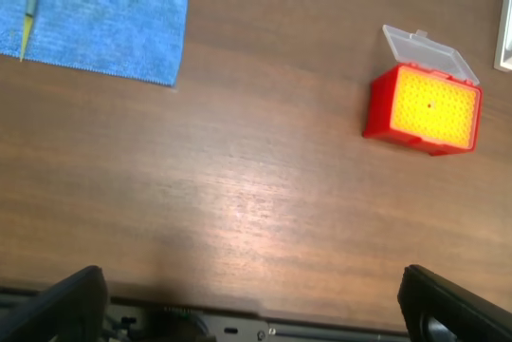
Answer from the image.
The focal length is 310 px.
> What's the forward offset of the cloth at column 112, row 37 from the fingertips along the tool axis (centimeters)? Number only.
30.6
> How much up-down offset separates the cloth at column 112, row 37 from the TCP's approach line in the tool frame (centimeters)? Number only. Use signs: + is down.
-5.5
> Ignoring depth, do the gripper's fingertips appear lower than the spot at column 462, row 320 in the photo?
no
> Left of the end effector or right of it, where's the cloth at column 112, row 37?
left
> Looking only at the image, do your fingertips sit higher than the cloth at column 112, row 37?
no
